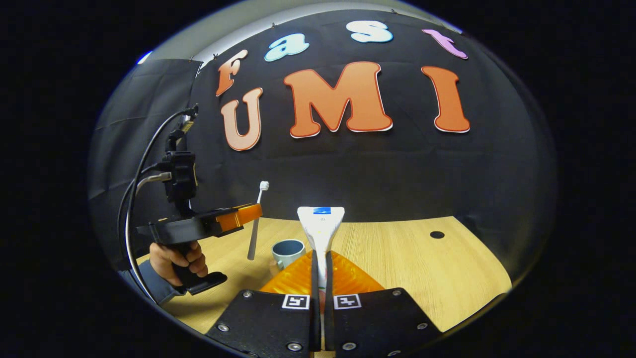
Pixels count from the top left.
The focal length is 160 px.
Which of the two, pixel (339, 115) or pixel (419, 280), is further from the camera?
pixel (339, 115)
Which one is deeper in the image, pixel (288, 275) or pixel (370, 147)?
pixel (370, 147)
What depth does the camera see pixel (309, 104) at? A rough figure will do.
50 cm
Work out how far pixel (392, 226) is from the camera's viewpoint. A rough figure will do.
51 cm
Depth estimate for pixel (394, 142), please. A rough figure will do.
45 cm
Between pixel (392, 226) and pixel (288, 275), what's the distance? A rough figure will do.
51 cm
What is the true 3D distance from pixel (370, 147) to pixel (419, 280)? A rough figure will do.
46 cm
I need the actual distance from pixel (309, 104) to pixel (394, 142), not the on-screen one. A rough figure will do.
33 cm
